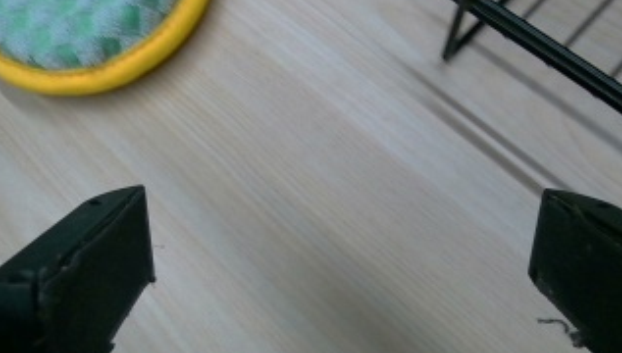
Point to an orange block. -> Not in the image.
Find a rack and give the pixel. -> [597, 71]
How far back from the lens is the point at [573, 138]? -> 0.176 meters.
